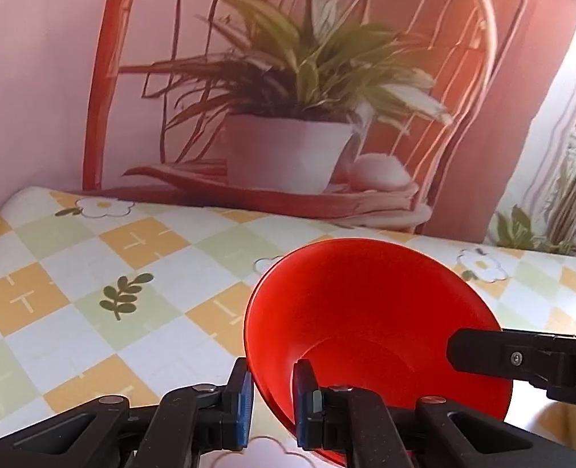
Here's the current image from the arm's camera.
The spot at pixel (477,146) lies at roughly 517 millimetres from the camera.
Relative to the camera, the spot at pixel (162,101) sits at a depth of 381 millimetres.
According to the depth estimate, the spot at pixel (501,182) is 564 millimetres from the camera.
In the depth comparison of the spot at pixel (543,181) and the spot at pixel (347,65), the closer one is the spot at pixel (347,65).
